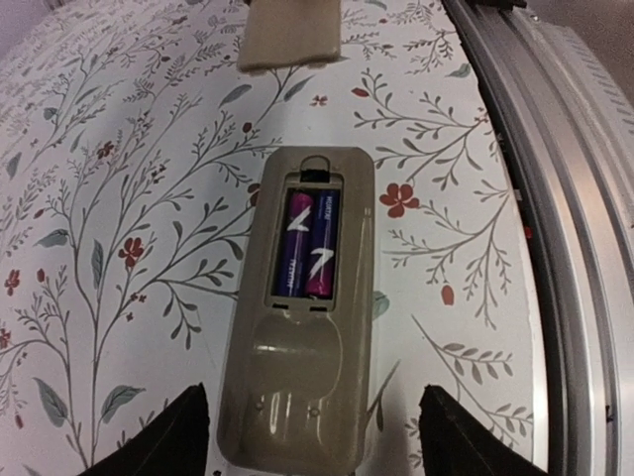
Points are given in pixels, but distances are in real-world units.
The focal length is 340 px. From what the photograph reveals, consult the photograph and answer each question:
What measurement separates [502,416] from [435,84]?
0.186 m

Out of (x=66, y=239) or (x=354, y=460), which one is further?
(x=66, y=239)

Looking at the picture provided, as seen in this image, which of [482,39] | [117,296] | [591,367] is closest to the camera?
[591,367]

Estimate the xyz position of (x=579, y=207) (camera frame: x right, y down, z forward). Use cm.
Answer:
(14.0, -1.4, 14.1)

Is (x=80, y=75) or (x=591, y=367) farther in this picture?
(x=80, y=75)

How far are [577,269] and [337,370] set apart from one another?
0.400 ft

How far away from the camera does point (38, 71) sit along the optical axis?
0.287m

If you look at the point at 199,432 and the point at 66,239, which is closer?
the point at 199,432

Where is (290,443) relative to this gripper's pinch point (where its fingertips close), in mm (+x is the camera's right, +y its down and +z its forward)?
(-7, 12, -4)

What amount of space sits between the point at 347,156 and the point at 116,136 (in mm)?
160

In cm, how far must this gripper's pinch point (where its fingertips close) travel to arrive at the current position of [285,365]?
1.5

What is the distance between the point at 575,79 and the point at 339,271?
24.6 cm

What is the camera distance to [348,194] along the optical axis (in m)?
0.131

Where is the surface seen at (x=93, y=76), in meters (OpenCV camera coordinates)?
(-0.205, -0.145, 0.246)

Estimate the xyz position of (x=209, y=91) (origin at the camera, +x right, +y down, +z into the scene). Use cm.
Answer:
(-7.0, -9.4, 20.5)

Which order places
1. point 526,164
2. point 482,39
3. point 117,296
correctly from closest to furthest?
point 117,296
point 526,164
point 482,39

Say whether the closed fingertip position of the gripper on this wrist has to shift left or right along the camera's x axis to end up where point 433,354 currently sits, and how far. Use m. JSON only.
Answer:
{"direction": "right", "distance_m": 0.045}

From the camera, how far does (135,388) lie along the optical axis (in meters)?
0.119

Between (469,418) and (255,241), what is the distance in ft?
0.311

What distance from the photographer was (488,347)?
11.6cm

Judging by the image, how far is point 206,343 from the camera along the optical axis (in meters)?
0.127

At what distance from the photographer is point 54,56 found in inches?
11.79

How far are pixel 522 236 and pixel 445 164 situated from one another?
5.3 cm

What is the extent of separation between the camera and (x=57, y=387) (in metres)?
0.118

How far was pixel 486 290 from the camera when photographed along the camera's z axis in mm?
127

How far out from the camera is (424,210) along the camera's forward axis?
148mm

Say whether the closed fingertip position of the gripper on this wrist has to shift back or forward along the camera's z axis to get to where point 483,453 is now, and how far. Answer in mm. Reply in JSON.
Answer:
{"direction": "back", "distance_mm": 38}
